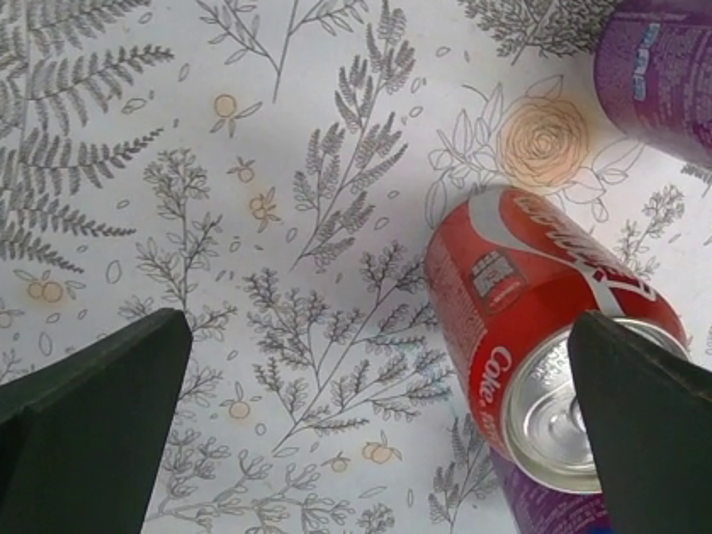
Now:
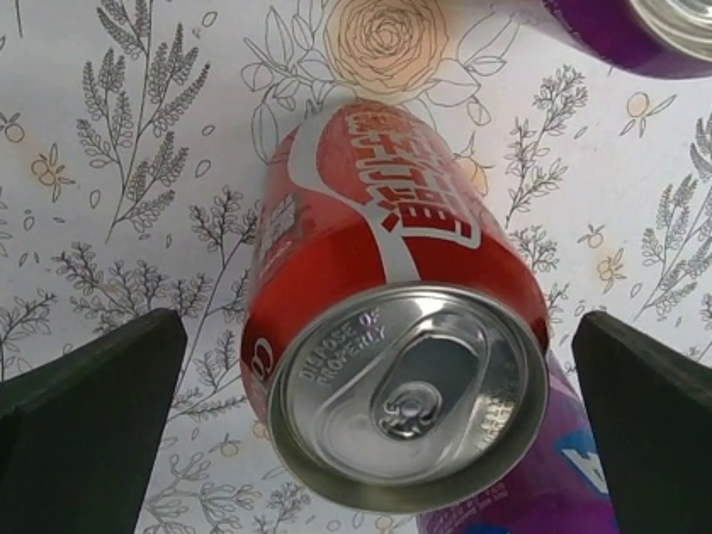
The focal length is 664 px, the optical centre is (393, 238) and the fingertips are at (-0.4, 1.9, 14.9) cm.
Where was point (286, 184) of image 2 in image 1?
[479, 243]
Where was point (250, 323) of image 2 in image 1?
[486, 337]
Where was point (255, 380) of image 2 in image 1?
[487, 377]
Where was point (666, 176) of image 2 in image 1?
out of view
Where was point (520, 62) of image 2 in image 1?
[638, 177]
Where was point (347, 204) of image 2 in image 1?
[558, 261]
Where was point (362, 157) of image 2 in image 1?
[548, 230]
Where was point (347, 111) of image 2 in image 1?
[510, 195]
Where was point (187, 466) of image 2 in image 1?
[299, 476]
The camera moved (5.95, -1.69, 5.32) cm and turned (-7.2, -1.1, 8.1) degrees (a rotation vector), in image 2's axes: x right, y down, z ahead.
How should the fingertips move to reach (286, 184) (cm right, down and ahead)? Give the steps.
In image 1: (479, 243)
Lens distortion: small
Corrected for the turn = (479, 243) rotated by (7.2, 1.1, -8.1) degrees = (487, 146)
Disparity in x = 487 − 286 = 201 px
Pixels from centre = 487 − 393 = 94 px
Depth = (focal length × move right − pixels from centre × move ahead) ÷ disparity = (664 × 5.95 − 94 × 5.32) ÷ 201 = (3950.8 − 500.08) ÷ 201 = 3450.72 ÷ 201 = 17.2 cm
Right of the camera = (x − centre x) × depth ÷ focal length = (286 − 393) × 17.2 ÷ 664 = -2.8 cm
Down from the camera = (y − centre y) × depth ÷ focal length = (184 − 238) × 17.2 ÷ 664 = -1.4 cm
From the fingertips = (right, down, depth) − fingertips = (-2.8, -1.4, 17.2) − (-0.4, 1.9, 14.9) = (-2.4, -3.3, 2.3) cm
Between the fingers? no
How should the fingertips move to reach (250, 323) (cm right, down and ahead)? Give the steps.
In image 1: (486, 337)
Lens distortion: small
Corrected for the turn = (486, 337) rotated by (7.2, 1.1, -8.1) degrees = (505, 238)
Disparity in x = 505 − 250 = 255 px
Pixels from centre = 505 − 393 = 112 px
Depth = (focal length × move right − pixels from centre × move ahead) ÷ disparity = (664 × 5.95 − 112 × 5.32) ÷ 255 = (3950.8 − 595.84) ÷ 255 = 3354.96 ÷ 255 = 13.2 cm
Right of the camera = (x − centre x) × depth ÷ focal length = (250 − 393) × 13.2 ÷ 664 = -2.8 cm
Down from the camera = (y − centre y) × depth ÷ focal length = (323 − 238) × 13.2 ÷ 664 = 1.7 cm
From the fingertips = (right, down, depth) − fingertips = (-2.8, 1.7, 13.2) − (-0.4, 1.9, 14.9) = (-2.4, -0.2, -1.7) cm
Between the fingers? maybe
